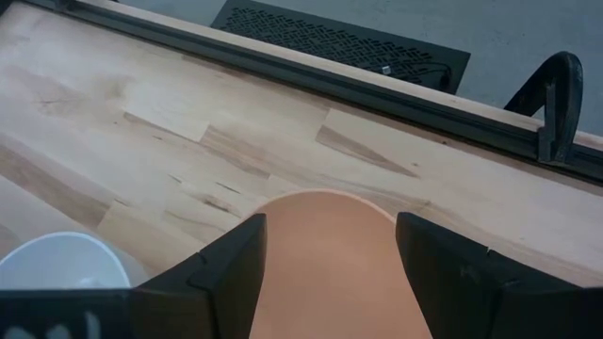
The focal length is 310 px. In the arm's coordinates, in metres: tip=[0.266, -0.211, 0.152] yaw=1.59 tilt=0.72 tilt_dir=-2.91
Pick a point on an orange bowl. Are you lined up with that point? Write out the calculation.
Orange bowl: at (329, 254)
Going straight down, the gripper lands at: (348, 256)
Gap right in the image ≈ -0.015 m
Gap up in the image ≈ 0.002 m
Image right, in the arm's axes = (cos(yaw), sin(yaw)) = (cos(1.59), sin(1.59)) = (-0.019, 1.000)
Image up, in the arm's axes = (-sin(yaw), cos(yaw)) = (-1.000, -0.019)
Move = gap right × image right + gap up × image up = -0.015 × (-0.019, 1.000) + 0.002 × (-1.000, -0.019) = (-0.002, -0.015) m
Goal = tip + move = (0.266, -0.211) + (-0.002, -0.015) = (0.264, -0.226) m
Distance to move = √((-0.002)² + (-0.015)²) = 0.015 m
Lined up (within 0.02 m)? 0.015 < 0.02, so yes
